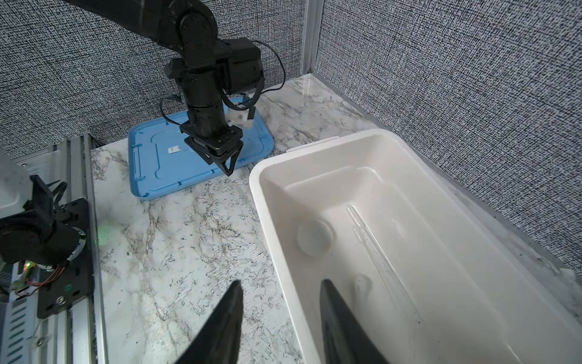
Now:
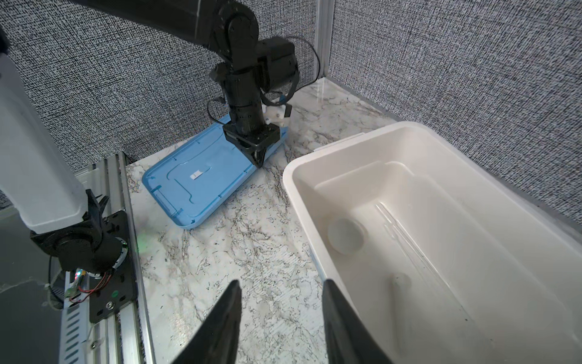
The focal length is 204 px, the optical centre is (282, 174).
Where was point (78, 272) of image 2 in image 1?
[27, 263]
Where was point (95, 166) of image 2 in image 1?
[55, 147]
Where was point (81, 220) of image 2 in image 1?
[22, 210]
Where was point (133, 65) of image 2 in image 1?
[101, 40]
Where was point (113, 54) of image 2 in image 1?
[76, 26]
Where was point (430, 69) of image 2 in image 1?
[411, 76]
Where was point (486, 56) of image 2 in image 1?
[462, 69]
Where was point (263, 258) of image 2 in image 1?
[230, 256]
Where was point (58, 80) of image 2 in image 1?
[9, 48]
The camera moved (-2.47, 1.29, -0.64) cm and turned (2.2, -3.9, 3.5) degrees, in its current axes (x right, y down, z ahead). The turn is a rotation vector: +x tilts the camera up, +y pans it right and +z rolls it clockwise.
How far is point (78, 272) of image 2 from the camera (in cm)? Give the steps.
In image 1: (27, 263)
Lens distortion: small
Without the rotation = (27, 263) rotated by (-2.2, 3.9, -3.5) degrees = (61, 279)
Shift in x = 61 - 78 = -17 px
Pixels from centre = 61 - 282 = -221 px
Depth = (focal length * move right - pixels from centre * move ahead) / shift = (204 * (-2.47) - (-221) * (-0.64)) / (-17) = (-503.88 - 141.44) / (-17) = -645.32 / (-17) = 38.0 cm
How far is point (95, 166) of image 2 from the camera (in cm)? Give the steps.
In image 1: (55, 147)
Lens distortion: small
Without the rotation = (55, 147) rotated by (-2.2, 3.9, -3.5) degrees = (84, 169)
Shift in x = 84 - 95 = -11 px
Pixels from centre = 84 - 282 = -198 px
Depth = (focal length * move right - pixels from centre * move ahead) / shift = (204 * (-2.47) - (-198) * (-0.64)) / (-11) = (-503.88 - 126.72) / (-11) = -630.6 / (-11) = 57.3 cm
